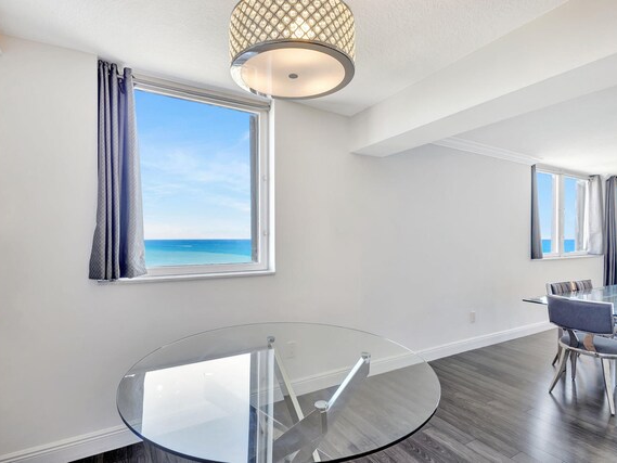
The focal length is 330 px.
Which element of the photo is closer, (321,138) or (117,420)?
(117,420)

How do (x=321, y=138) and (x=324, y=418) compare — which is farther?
(x=321, y=138)

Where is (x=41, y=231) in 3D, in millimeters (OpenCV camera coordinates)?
(-1509, 0, 1839)

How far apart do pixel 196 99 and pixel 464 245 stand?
3139 mm

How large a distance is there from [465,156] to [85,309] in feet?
12.7

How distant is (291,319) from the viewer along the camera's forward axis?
105 inches

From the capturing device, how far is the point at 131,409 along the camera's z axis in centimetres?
125

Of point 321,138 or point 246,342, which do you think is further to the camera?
point 321,138

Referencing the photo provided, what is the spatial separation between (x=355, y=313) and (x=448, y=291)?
1.28 m

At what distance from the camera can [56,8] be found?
5.06 feet

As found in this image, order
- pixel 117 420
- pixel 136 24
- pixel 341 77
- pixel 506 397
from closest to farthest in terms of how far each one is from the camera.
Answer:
1. pixel 341 77
2. pixel 136 24
3. pixel 117 420
4. pixel 506 397

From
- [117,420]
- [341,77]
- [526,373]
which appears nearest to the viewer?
[341,77]

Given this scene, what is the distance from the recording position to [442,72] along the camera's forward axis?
6.92 feet

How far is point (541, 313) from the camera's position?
4.61 meters

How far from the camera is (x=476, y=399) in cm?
268

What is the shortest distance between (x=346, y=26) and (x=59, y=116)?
1755 mm

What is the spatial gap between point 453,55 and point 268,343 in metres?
2.06

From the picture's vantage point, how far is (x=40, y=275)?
1832 mm

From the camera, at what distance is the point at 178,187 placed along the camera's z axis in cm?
242

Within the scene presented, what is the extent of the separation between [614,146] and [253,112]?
413cm

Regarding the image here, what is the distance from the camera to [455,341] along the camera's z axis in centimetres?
371

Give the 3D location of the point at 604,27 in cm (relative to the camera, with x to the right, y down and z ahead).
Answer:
(125, -86, 142)

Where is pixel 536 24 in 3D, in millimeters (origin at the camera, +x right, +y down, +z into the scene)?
(1109, -1009, 1639)
